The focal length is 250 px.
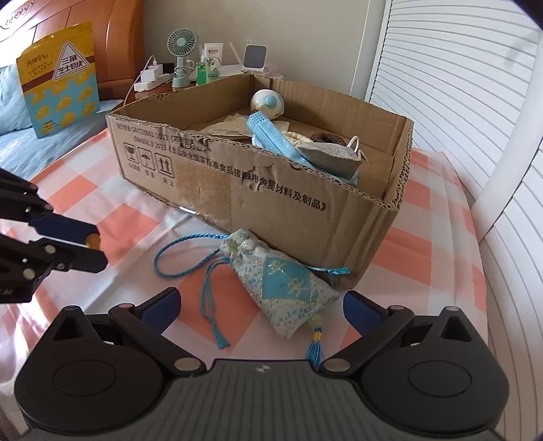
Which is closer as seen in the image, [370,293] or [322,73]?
[370,293]

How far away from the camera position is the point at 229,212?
0.575 ft

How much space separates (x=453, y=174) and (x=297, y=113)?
27.6cm

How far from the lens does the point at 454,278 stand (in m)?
0.175

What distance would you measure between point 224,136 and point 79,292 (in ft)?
0.693

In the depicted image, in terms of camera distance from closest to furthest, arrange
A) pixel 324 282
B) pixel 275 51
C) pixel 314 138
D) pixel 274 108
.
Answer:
pixel 324 282, pixel 314 138, pixel 274 108, pixel 275 51

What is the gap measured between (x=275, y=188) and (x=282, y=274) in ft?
0.165

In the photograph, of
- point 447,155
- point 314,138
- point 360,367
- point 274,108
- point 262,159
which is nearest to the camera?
point 360,367

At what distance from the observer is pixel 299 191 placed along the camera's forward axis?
0.133 m

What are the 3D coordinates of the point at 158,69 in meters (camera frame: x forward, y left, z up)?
(0.661, 0.346, 0.544)

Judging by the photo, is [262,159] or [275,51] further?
[275,51]

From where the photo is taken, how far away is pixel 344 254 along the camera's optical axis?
0.141 meters

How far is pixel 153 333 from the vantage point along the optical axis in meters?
0.069

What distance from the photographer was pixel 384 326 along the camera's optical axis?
0.240 ft

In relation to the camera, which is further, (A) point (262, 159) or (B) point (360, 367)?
(A) point (262, 159)

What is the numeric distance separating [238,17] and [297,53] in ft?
0.876

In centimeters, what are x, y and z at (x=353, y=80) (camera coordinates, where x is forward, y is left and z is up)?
(81.3, -35.5, 59.7)

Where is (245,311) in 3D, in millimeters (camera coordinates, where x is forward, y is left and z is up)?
(154, 10, -49)

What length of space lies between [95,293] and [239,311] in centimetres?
10.5

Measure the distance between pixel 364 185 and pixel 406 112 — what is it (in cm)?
48.8

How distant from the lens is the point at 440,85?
369 millimetres

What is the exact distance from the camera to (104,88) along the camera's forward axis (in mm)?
670

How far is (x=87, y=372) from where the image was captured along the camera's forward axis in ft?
0.143
